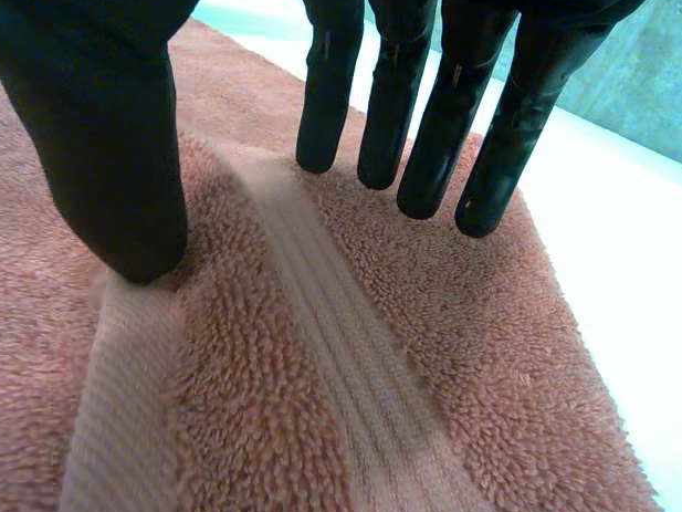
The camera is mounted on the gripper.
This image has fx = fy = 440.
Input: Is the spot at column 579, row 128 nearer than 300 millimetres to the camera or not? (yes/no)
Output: no
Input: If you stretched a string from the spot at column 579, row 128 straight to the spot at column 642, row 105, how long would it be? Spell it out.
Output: one hundred seven millimetres
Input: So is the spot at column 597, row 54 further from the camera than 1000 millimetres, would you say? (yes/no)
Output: no
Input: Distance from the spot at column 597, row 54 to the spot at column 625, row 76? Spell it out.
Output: forty-six millimetres
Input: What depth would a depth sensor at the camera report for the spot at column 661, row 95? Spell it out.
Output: five hundred forty-four millimetres
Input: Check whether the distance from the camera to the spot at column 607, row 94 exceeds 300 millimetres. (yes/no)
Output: yes
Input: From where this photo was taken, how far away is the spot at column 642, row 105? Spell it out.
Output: five hundred sixty millimetres
